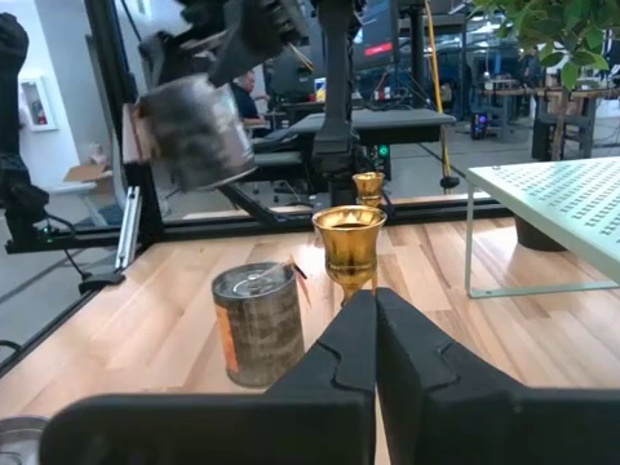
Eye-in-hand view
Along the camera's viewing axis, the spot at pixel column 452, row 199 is 80.1 centimetres out.
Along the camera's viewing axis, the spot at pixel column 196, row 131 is 37.0 centimetres out.
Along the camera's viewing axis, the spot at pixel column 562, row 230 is 26.1 centimetres out.
